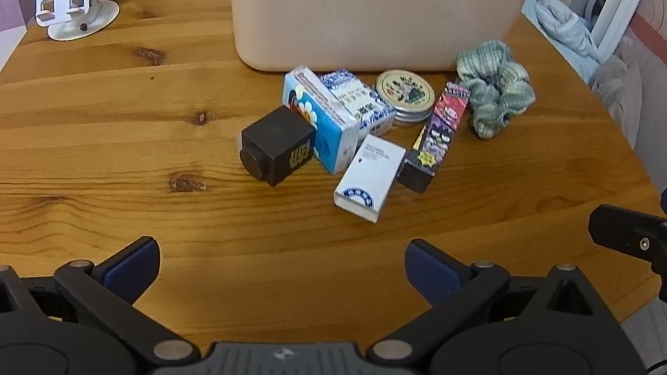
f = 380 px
[request] What's the depth to the white box at (x=362, y=192)? (Unit: meters) Format: JSON
[reply] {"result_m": 0.24}
[request] For the green checked scrunchie at (x=501, y=92) and the dark cube-shaped box at (x=278, y=142), whose distance to the camera is larger? Format: JSON
[reply] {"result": "green checked scrunchie"}
[request] Could a parallel gripper set to 0.014 meters close around the white box at (x=362, y=192)? Format: JSON
[reply] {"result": false}
[request] Tell me the width of the dark cube-shaped box at (x=278, y=142) in the real world. (Unit: meters) Format: JSON
[reply] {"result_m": 0.05}
